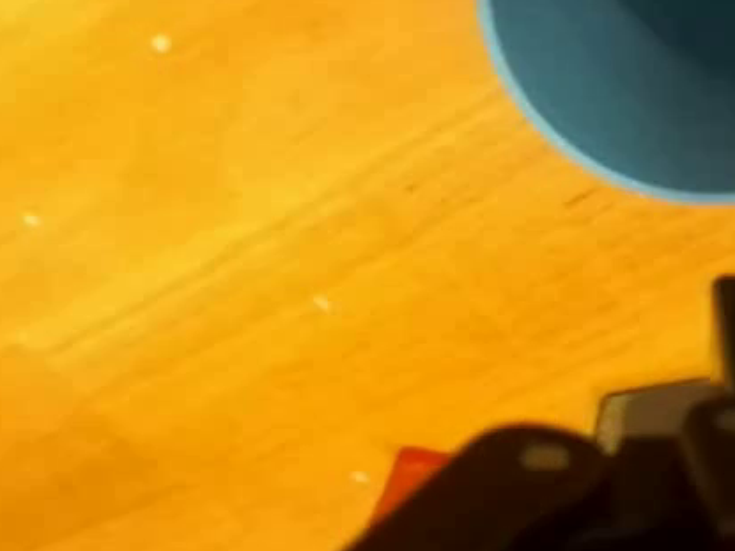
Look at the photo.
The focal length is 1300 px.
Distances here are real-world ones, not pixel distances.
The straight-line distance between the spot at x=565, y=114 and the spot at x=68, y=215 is 20.7 cm.
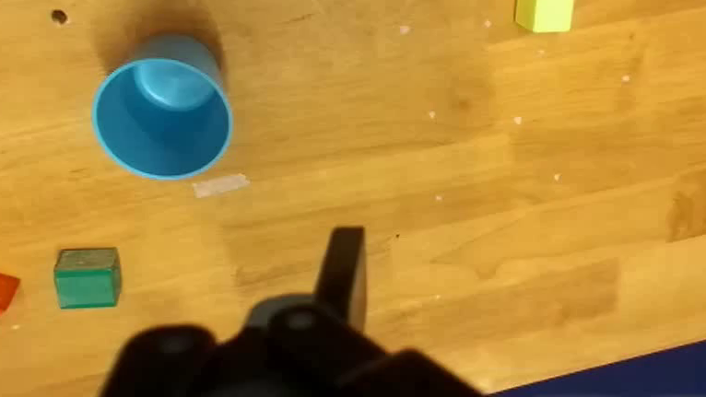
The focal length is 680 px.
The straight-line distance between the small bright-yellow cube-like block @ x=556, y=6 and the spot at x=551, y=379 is 40.4 cm.
